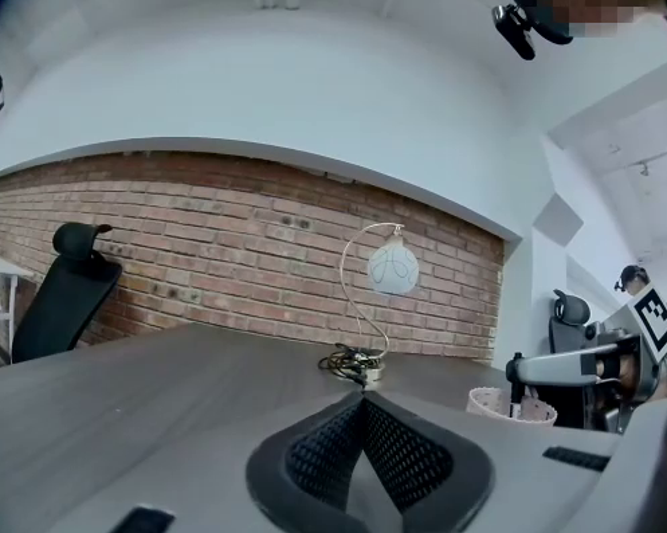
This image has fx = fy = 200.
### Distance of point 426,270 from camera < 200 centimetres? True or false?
True

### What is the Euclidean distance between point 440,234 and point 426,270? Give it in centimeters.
Approx. 20.6 centimetres

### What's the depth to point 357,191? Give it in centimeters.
Approx. 86.0 centimetres

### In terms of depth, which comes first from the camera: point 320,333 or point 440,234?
Point 320,333

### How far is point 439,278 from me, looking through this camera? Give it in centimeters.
Approx. 85.3 centimetres

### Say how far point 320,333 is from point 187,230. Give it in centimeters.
Approx. 67.6 centimetres

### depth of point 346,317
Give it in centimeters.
Approx. 77.1 centimetres

